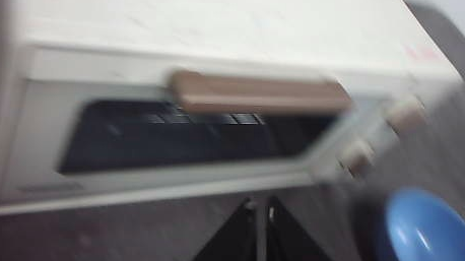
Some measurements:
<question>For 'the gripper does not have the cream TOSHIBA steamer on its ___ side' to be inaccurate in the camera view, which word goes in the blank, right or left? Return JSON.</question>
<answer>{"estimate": "left"}</answer>
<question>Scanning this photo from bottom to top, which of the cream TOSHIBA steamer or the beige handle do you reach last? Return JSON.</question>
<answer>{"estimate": "the cream TOSHIBA steamer"}</answer>
